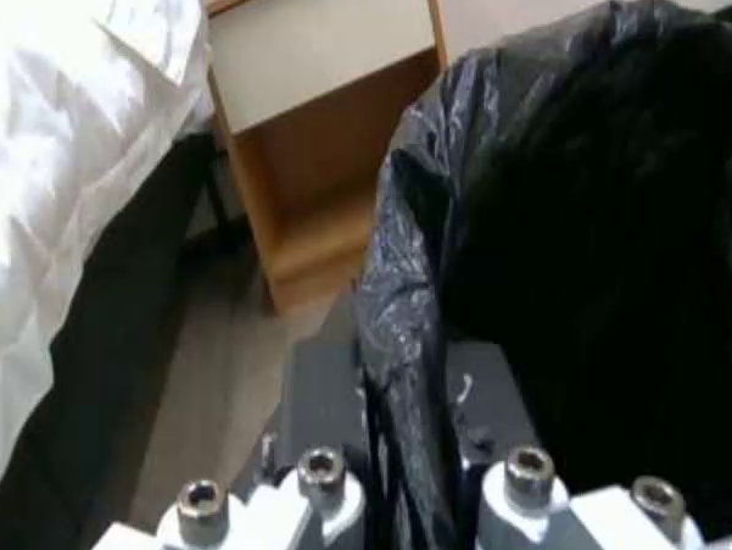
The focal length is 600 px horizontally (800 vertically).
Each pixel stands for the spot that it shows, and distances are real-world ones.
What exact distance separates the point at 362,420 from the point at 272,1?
0.955 meters

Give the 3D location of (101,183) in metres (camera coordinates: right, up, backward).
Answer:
(-0.287, 0.075, -0.629)

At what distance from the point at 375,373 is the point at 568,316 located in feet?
0.332

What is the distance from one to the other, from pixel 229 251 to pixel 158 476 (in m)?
0.645

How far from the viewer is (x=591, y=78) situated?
16.4 cm

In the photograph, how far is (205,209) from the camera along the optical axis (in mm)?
1479

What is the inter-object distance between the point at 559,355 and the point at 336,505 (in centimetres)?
12.5

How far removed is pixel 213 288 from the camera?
1362 mm

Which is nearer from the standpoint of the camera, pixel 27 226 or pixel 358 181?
pixel 27 226

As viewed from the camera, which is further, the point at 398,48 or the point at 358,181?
the point at 358,181

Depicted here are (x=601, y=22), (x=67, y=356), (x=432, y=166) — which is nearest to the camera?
(x=432, y=166)

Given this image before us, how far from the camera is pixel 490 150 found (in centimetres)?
14.8

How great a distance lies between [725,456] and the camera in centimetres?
20.6

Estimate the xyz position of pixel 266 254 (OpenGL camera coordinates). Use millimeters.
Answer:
(-195, 30, -1139)

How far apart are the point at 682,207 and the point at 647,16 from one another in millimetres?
50

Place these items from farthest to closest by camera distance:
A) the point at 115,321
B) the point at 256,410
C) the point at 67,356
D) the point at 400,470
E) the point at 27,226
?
the point at 256,410, the point at 115,321, the point at 67,356, the point at 27,226, the point at 400,470

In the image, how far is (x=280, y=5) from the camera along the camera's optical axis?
981 millimetres

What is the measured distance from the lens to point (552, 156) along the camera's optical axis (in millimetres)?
166

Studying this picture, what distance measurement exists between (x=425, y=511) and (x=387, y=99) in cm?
131.5

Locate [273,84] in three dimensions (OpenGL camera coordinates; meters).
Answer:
(-0.161, 0.244, -1.023)

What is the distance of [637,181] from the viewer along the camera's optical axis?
0.184 meters

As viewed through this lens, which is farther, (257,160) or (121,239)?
(257,160)

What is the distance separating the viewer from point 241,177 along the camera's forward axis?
42.70 inches
